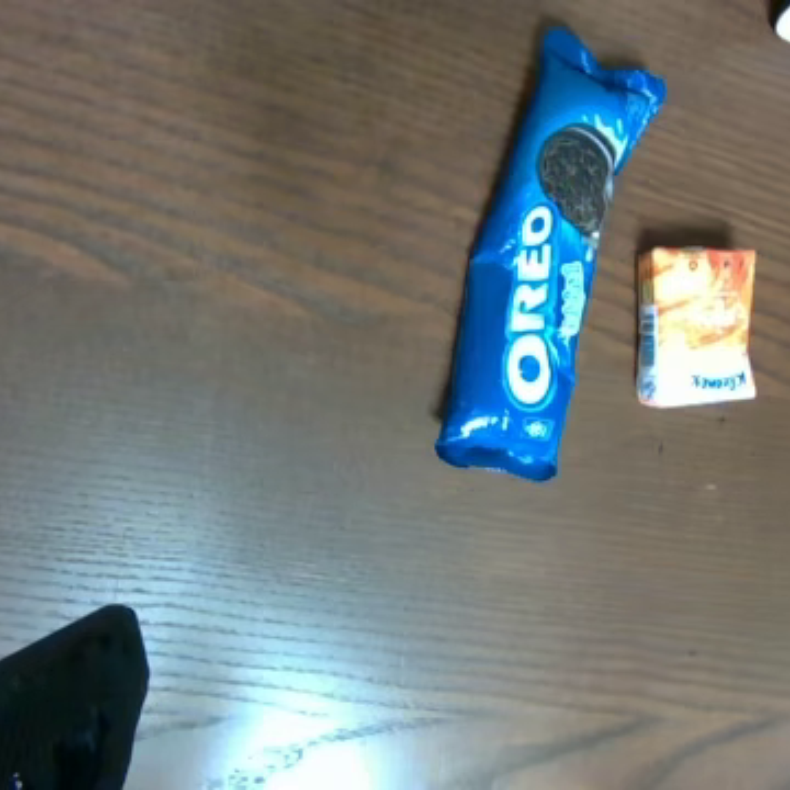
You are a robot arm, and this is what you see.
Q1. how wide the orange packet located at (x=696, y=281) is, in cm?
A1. Roughly 5.1 centimetres.

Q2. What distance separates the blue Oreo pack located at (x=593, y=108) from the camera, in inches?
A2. Roughly 12.1 inches.

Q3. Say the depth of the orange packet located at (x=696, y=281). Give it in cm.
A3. Roughly 33.1 centimetres.

